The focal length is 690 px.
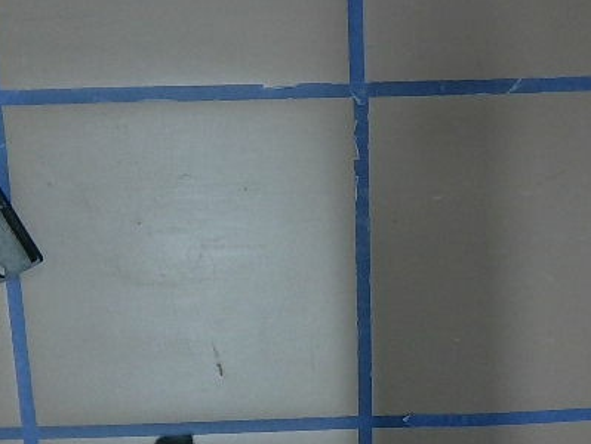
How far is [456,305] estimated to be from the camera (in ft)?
1.58

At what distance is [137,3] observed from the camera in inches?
17.59

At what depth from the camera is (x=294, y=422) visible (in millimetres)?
506

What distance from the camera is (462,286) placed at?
47.8 cm

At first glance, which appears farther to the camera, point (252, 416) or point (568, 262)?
point (252, 416)

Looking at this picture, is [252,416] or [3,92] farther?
[252,416]

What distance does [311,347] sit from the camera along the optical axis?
0.49 meters

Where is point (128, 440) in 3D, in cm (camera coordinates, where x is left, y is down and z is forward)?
(12.1, 15.8, 51.4)

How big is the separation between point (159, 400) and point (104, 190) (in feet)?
0.51

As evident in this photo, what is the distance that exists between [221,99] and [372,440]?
0.27 m

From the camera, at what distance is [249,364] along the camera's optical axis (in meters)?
0.50

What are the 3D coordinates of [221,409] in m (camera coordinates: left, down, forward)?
(0.053, 0.135, 0.506)

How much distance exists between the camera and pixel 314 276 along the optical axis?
48.1 centimetres

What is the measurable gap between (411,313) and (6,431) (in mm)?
303

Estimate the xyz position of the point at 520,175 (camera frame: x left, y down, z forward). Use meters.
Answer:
(-0.154, -0.032, 0.459)

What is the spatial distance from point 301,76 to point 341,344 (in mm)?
190

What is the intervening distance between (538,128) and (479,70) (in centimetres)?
5.7

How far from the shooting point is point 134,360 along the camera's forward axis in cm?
50.1

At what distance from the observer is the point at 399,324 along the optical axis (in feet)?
1.60

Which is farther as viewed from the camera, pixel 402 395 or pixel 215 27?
pixel 402 395

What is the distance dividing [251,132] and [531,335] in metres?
0.24
